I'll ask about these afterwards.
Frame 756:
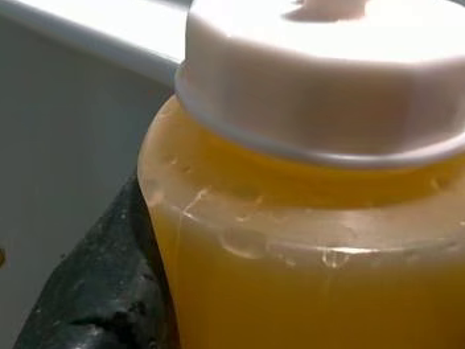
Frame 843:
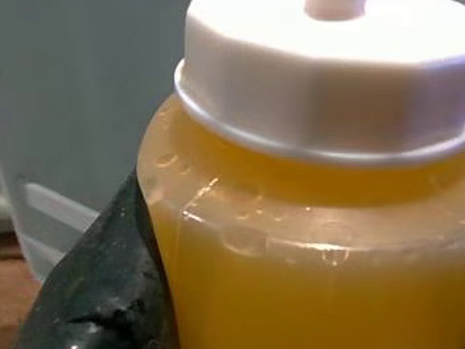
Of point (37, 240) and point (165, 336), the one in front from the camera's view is point (165, 336).
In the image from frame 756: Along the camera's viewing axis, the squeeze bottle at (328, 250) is 5.4 cm out.
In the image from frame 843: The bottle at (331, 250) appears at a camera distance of 5.5 cm.
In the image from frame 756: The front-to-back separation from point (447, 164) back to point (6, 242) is 22.7 cm.
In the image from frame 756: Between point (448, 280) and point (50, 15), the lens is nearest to point (448, 280).
